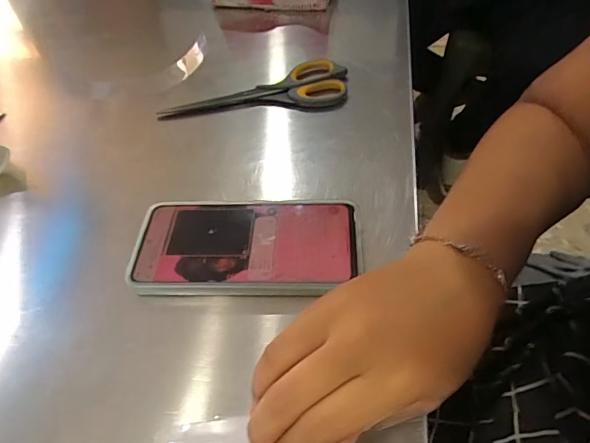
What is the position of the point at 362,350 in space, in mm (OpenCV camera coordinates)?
(29, 56, 182)

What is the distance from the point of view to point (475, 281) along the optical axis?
0.210 m

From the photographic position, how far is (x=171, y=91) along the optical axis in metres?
0.464

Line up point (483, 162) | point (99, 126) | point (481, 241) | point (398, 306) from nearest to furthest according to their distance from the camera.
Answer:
point (398, 306) → point (481, 241) → point (483, 162) → point (99, 126)

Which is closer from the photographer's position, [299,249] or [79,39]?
[299,249]

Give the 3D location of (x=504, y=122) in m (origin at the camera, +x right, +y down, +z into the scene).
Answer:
(0.162, -0.077, 0.325)

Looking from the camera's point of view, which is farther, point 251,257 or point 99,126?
point 99,126

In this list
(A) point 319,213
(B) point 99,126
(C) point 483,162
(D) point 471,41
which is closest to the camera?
(C) point 483,162

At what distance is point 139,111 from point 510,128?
1.141 feet

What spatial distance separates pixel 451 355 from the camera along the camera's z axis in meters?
0.187

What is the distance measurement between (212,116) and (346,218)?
206mm

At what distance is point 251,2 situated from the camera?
58.5cm

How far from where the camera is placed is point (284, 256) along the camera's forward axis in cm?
30.1

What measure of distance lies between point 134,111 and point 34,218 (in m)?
0.147

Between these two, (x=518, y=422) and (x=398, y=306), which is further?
(x=518, y=422)

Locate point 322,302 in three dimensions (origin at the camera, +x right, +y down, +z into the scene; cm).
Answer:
(1.4, 4.1, 21.0)

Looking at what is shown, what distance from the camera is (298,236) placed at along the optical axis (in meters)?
0.313

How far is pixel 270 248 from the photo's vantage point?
0.307m

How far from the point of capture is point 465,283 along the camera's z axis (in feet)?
0.677

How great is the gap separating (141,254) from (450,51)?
1.122 m

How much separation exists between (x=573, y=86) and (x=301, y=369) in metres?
0.287

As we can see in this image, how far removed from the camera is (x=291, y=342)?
201 millimetres

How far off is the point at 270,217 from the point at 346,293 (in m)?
0.132
